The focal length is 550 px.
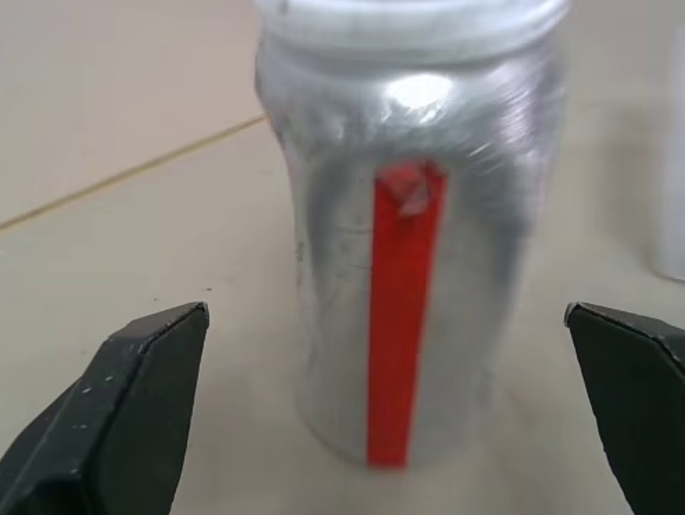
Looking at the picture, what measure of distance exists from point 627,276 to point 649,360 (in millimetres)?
100

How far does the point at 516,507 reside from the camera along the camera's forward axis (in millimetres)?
112

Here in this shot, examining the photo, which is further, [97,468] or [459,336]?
[459,336]

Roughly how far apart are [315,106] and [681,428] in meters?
0.065

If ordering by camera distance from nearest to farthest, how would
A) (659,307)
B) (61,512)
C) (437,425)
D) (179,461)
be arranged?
1. (61,512)
2. (179,461)
3. (437,425)
4. (659,307)

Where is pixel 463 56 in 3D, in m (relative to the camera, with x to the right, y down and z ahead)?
(0.015, -0.025, 0.071)

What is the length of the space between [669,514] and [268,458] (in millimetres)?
83

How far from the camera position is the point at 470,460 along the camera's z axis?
4.80 inches

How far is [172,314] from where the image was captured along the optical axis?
9.1 centimetres

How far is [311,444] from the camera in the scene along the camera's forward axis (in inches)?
5.03

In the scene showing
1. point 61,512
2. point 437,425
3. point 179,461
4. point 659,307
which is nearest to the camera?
point 61,512

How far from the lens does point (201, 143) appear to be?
23.2 cm

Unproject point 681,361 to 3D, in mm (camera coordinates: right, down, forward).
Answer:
(45, 14, 72)

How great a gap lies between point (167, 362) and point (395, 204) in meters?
0.041

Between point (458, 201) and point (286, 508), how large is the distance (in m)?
0.078

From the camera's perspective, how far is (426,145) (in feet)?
0.244

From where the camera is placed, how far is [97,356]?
73 mm

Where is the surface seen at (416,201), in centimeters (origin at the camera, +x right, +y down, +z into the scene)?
(1.1, -0.8, 7.9)

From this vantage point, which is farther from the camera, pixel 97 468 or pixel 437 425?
pixel 437 425

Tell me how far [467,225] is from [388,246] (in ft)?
0.043

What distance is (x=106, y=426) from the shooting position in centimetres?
6.1

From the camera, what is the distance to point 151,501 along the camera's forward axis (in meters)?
0.070
